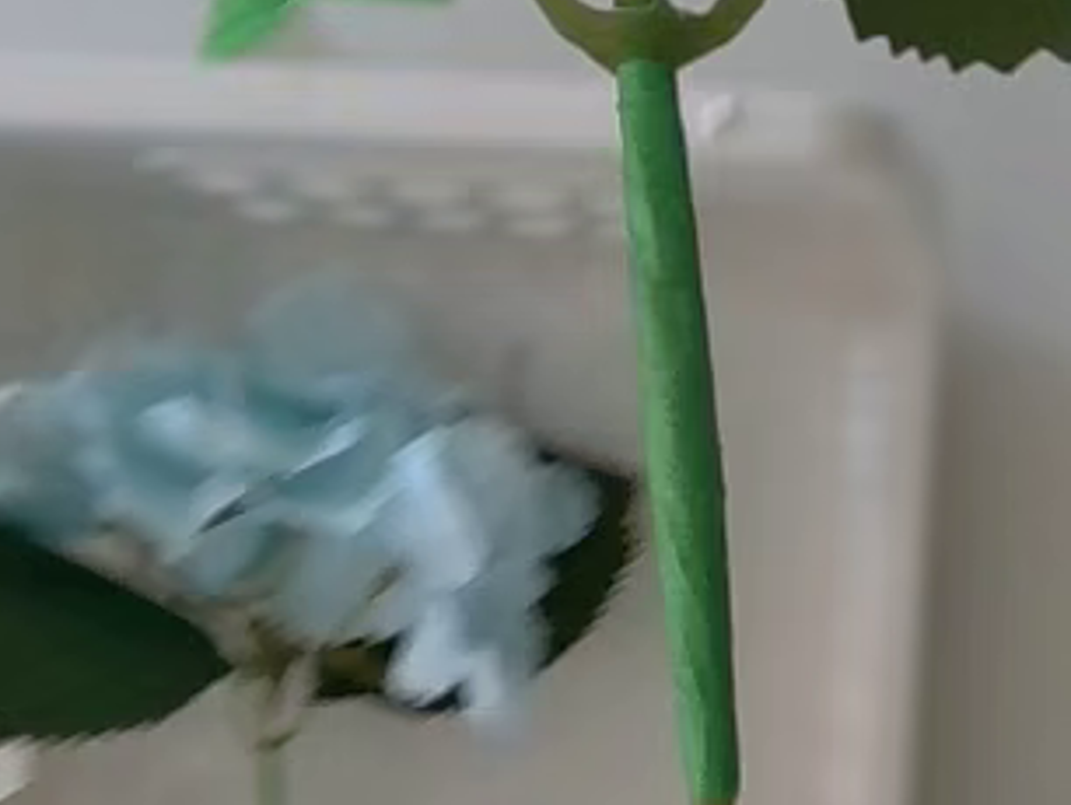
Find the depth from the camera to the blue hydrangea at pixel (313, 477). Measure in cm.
31.6cm

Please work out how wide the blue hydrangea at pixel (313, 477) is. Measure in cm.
8.8cm

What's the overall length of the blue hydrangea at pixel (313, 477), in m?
0.128m

